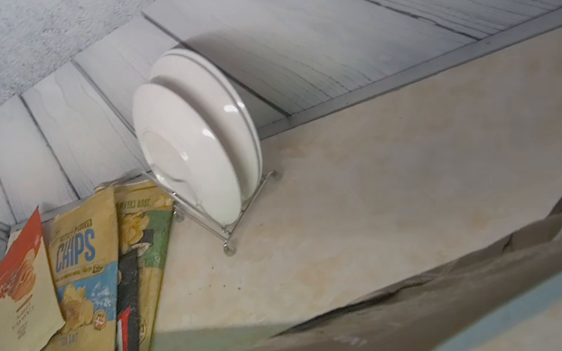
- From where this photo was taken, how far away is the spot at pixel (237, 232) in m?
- approximately 0.548 metres
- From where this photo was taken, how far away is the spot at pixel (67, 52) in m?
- approximately 0.462 metres
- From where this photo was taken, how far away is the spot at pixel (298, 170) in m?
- approximately 0.549 metres
